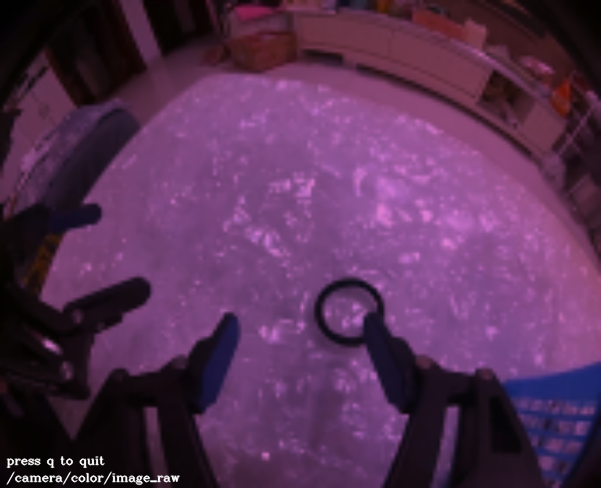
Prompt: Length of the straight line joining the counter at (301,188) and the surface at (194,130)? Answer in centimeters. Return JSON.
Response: {"answer_cm": 16.6}

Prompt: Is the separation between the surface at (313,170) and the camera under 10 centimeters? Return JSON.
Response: {"answer": false}

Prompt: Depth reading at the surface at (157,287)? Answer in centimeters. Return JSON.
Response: {"answer_cm": 16.1}

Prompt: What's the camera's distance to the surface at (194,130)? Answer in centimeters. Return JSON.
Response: {"answer_cm": 22.7}

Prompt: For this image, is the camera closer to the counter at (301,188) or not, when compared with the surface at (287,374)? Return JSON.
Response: {"answer": false}

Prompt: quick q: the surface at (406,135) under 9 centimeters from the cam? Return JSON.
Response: {"answer": false}

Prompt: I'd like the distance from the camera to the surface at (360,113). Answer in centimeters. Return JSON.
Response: {"answer_cm": 22.3}

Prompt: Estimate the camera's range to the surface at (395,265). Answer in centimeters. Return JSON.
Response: {"answer_cm": 16.1}

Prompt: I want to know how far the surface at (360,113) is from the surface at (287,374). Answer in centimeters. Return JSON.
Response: {"answer_cm": 26.7}

